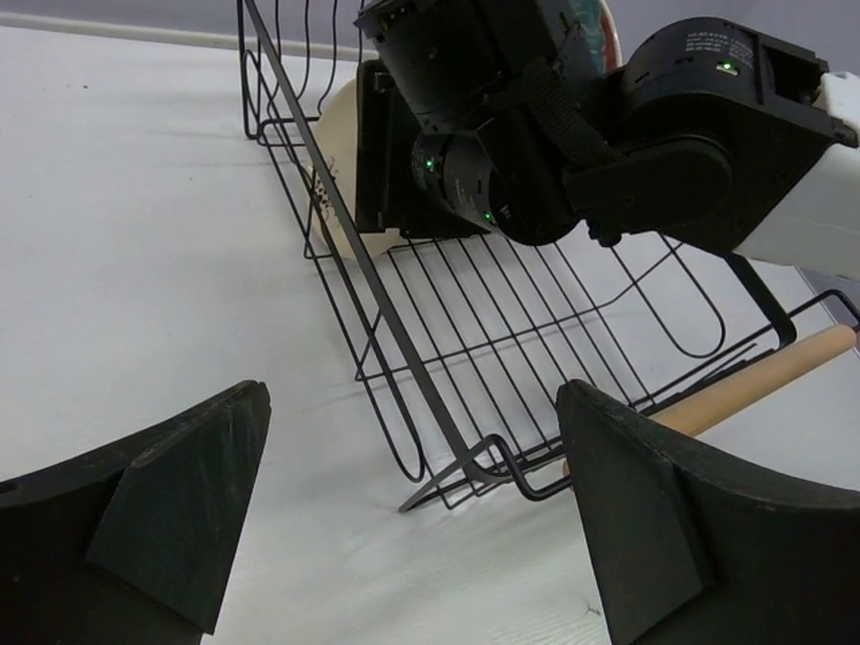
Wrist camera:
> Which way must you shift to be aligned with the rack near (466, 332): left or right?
right
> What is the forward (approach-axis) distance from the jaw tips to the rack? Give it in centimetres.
around 22.0 cm
